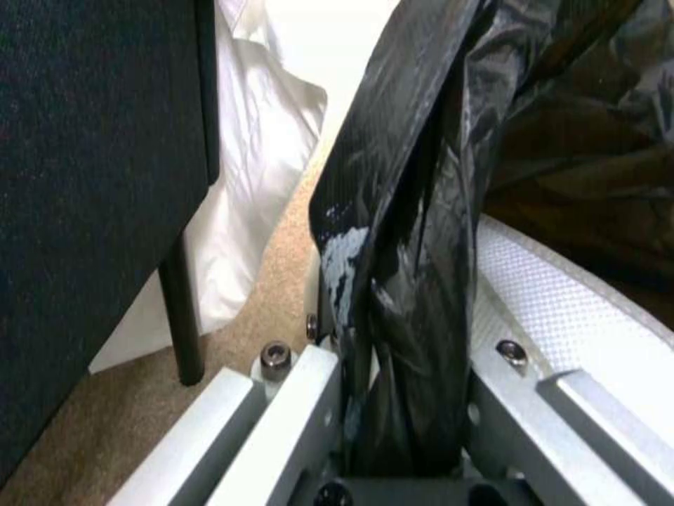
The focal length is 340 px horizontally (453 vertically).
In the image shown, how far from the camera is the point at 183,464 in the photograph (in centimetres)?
6.4

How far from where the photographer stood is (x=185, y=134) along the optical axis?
19.4cm

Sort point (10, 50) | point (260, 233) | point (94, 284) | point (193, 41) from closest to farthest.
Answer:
point (10, 50), point (94, 284), point (193, 41), point (260, 233)

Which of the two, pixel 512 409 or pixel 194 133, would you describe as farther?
pixel 194 133

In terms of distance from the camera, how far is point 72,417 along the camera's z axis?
0.325 m

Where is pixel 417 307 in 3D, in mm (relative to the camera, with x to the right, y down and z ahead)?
(19, 10, 83)

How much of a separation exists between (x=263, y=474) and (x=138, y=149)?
14.0 cm

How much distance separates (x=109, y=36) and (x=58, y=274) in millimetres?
71

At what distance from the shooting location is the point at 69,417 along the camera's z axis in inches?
12.77

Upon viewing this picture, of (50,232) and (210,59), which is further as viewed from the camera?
(210,59)

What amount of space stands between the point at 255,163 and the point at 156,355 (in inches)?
9.50

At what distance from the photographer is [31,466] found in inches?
11.78

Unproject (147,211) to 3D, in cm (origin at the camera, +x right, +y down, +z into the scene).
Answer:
(-9.8, -1.7, 17.7)

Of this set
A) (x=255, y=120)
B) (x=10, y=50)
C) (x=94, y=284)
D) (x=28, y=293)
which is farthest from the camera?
(x=255, y=120)

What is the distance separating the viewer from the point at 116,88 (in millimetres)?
136

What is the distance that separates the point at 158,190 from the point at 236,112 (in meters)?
0.069

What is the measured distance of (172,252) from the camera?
0.861ft

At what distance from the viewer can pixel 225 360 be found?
386 millimetres

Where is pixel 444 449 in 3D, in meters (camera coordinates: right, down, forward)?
(0.028, 0.038, 0.088)

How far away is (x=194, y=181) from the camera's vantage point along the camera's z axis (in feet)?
0.714

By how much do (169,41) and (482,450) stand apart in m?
0.178

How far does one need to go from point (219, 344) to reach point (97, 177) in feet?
0.915

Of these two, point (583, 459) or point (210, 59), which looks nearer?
point (583, 459)
